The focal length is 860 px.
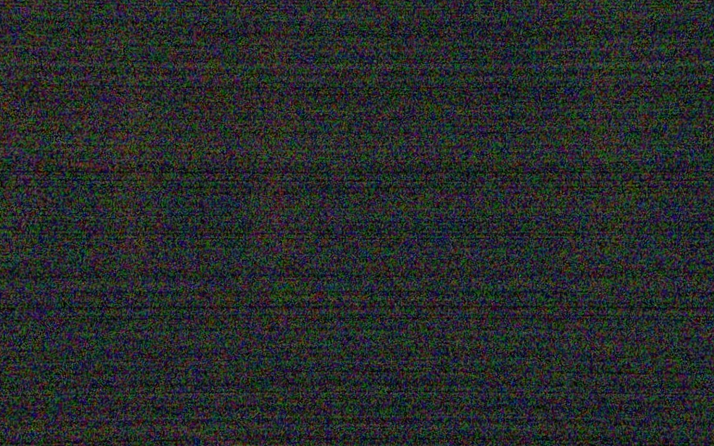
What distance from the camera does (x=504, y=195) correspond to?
4166cm

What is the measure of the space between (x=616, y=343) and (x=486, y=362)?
62.4 inches

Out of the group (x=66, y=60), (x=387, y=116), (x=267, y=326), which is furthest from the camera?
(x=387, y=116)

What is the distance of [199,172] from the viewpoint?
1474 inches

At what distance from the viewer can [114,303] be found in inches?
717

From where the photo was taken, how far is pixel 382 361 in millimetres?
10332

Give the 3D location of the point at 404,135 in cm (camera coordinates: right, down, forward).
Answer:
(166, -297, 2990)

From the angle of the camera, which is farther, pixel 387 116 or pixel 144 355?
pixel 387 116

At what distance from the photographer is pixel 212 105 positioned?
23.6 meters

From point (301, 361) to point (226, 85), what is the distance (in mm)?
12086

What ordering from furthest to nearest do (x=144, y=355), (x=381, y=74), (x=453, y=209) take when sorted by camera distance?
1. (x=453, y=209)
2. (x=381, y=74)
3. (x=144, y=355)

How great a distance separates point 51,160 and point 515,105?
13.0 m

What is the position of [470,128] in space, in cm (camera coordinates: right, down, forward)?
(388, -311, 2910)

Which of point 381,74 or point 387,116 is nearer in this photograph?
point 381,74

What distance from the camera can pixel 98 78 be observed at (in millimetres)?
19971

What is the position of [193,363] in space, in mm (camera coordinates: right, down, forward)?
(-1988, 1674, 10556)

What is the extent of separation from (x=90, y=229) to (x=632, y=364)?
49.8 meters

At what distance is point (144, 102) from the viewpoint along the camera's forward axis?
18413mm

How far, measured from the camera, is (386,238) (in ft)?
142

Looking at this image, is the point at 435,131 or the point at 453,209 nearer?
the point at 435,131

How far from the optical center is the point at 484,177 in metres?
44.1

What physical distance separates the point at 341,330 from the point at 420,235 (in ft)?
92.1

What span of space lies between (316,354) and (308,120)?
17.2ft
